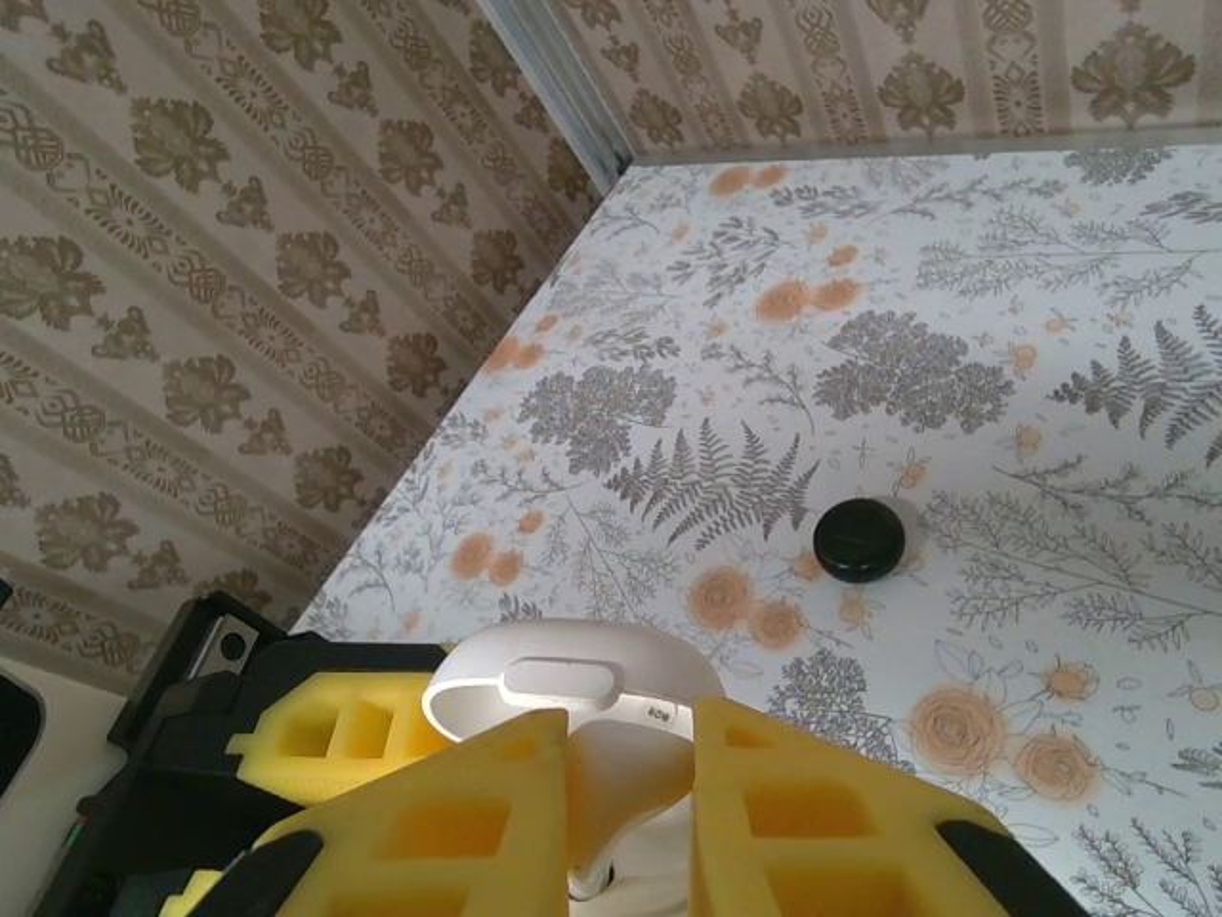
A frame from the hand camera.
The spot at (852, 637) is 0 cm above the work surface.
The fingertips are 30 cm off the work surface.
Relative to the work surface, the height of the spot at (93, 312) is 25 cm.
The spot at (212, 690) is 30 cm above the work surface.
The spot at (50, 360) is 25 cm above the work surface.
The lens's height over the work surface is 38 cm.
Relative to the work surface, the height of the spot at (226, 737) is 30 cm.
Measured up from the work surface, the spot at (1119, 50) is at 4 cm.
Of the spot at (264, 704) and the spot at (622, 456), the spot at (622, 456) is lower.
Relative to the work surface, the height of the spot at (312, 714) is 30 cm.
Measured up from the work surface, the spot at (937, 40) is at 6 cm.
